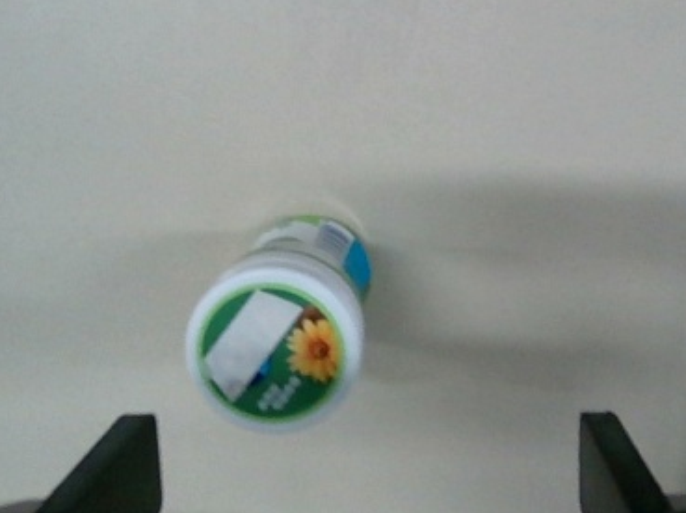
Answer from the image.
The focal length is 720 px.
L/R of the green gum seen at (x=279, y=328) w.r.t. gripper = left
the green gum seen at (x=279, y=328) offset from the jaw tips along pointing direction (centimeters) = 4.8
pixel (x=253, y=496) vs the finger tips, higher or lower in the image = lower
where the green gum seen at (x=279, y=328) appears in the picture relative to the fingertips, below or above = above
